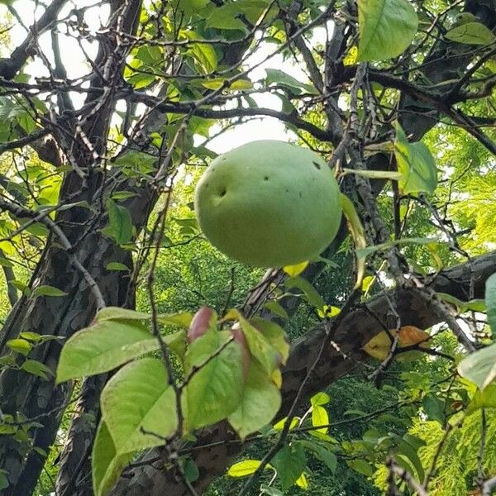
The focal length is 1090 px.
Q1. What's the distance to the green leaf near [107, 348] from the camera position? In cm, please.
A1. 67.2 cm.

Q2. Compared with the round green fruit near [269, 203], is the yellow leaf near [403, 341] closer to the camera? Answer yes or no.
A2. No.

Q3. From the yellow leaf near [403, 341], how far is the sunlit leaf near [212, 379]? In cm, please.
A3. The distance is about 42.4 cm.

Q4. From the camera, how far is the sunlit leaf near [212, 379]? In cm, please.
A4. Around 64.8 cm.

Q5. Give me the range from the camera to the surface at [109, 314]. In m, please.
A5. 0.707 m from the camera.

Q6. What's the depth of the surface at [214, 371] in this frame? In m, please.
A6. It's roughly 0.653 m from the lens.

